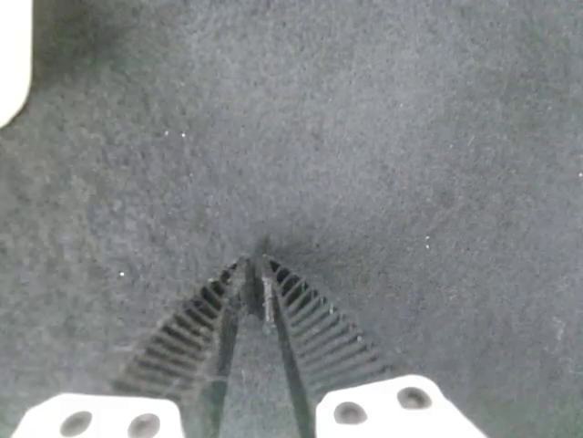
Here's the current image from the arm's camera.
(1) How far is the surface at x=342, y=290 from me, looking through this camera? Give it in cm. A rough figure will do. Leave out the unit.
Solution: 13
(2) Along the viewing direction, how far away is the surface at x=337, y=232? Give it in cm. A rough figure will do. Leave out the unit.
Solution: 13
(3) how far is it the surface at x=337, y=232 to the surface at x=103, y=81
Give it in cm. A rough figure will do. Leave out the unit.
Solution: 8
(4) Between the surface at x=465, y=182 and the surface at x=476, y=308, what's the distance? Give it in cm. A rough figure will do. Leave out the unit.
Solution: 4
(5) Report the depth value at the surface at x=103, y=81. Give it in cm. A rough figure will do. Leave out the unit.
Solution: 12
